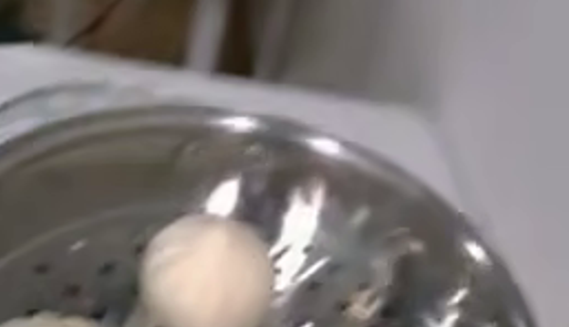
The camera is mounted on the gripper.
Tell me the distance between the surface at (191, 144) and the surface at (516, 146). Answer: 40.9 centimetres.
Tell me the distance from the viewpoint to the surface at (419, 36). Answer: 102.9 centimetres.
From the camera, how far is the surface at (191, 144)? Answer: 45.5 centimetres.
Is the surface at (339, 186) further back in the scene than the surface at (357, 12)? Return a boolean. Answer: False
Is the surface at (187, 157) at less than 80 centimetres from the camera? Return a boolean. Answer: True
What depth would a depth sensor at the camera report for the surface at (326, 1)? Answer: 153.4 centimetres.
